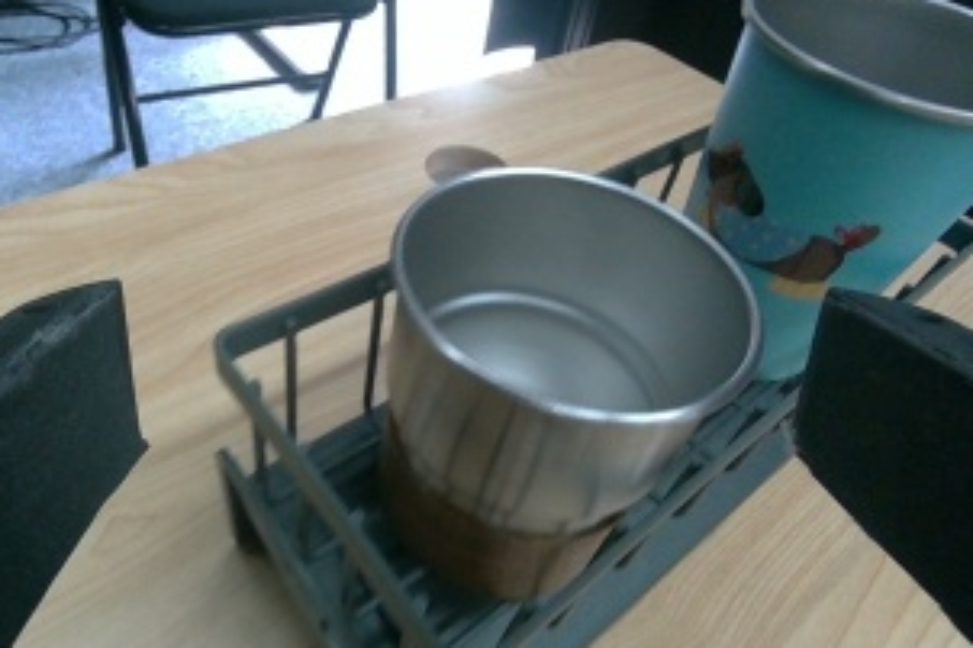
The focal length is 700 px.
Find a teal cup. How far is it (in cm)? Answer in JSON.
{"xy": [890, 95], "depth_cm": 16.2}
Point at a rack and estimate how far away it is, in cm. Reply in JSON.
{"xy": [401, 623], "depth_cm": 12.8}
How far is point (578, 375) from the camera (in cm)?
18.5
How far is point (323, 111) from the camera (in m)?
1.54
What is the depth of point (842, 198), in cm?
18.5
